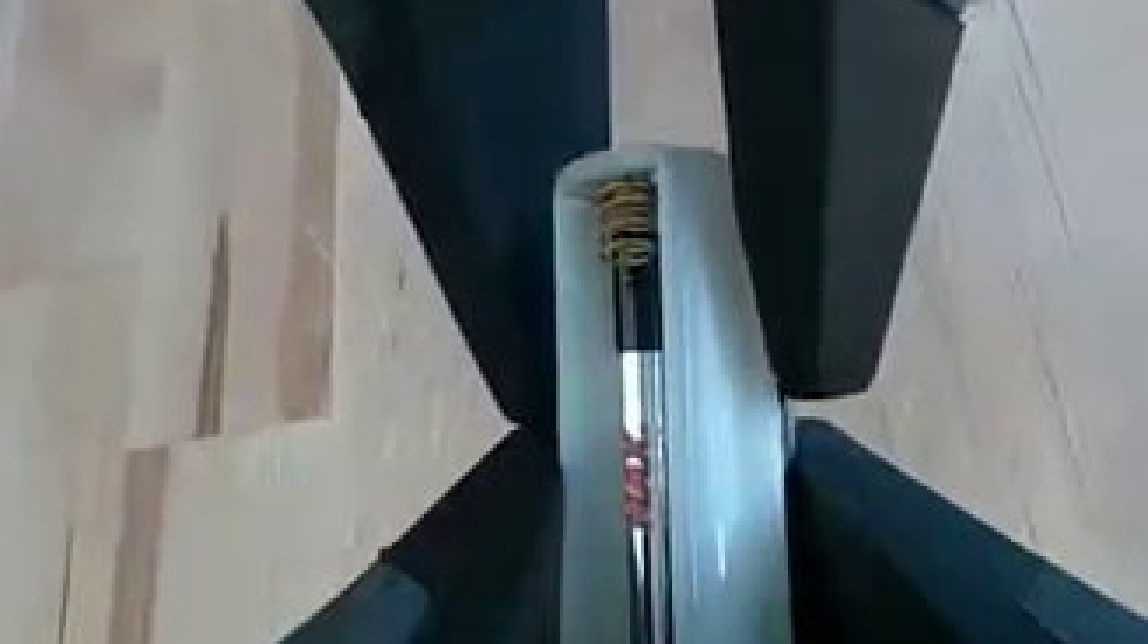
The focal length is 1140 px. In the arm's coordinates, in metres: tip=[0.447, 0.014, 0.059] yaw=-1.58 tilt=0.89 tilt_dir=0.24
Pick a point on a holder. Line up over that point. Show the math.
Holder: at (645, 519)
Where the gripper would land: (699, 471)
Gap right in the image: about 0.000 m
Gap up in the image: about -0.011 m
Image right, in the arm's axes = (cos(yaw), sin(yaw)) = (cos(-1.58), sin(-1.58)) = (-0.009, -1.000)
Image up, in the arm's axes = (-sin(yaw), cos(yaw)) = (1.000, -0.009)
Move = gap right * image right + gap up * image up = 0.000 * (-0.009, -1.000) + (-0.011) * (1.000, -0.009) = (-0.011, 0.000) m
Goal = tip + move = (0.447, 0.014) + (-0.011, 0.000) = (0.436, 0.014) m
Length of the move = sqrt((-0.011)^2 + 0.000^2) = 0.011 m
Already lined up (within 0.02 m)? 0.011 < 0.02, so yes
